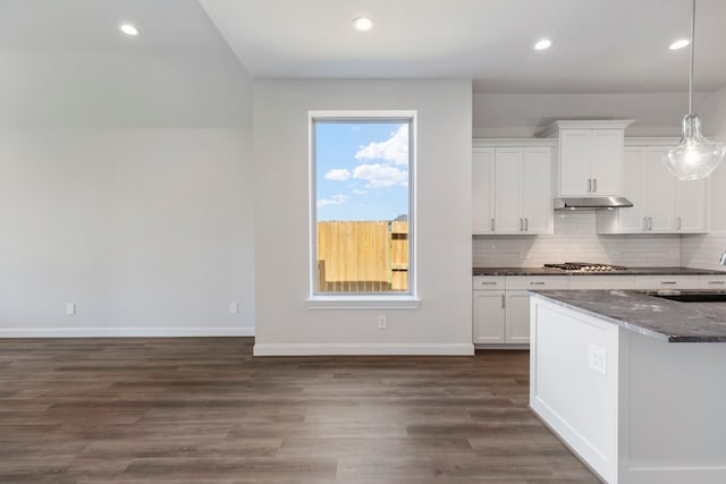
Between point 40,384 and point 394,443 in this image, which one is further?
point 40,384

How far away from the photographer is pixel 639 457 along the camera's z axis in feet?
5.82

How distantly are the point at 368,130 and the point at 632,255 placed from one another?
3.69 m

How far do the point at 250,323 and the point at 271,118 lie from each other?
8.44 ft

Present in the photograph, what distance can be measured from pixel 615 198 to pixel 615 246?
0.75 metres

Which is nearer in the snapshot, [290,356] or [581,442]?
[581,442]

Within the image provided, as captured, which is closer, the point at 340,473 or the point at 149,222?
the point at 340,473

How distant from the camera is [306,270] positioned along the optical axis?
12.5 feet

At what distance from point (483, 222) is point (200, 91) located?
143 inches

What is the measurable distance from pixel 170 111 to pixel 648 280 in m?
5.80

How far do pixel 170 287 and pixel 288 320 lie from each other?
1.90 metres

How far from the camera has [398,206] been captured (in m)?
3.99

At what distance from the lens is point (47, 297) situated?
15.1ft

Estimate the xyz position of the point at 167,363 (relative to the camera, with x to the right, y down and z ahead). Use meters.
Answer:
(-1.99, 1.24, 3.66)

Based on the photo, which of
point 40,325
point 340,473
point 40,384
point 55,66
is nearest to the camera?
point 340,473

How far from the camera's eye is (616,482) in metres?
1.77

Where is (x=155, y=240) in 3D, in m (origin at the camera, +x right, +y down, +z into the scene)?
(-2.67, -0.01, 4.64)

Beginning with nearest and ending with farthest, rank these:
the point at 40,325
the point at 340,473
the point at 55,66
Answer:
the point at 340,473 → the point at 55,66 → the point at 40,325

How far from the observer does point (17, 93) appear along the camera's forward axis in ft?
13.5

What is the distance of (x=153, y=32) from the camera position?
3.36 m

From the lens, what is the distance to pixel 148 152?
4.59 metres

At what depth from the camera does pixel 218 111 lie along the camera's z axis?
4387mm

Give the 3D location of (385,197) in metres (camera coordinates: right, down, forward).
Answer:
(0.25, -0.49, 4.00)
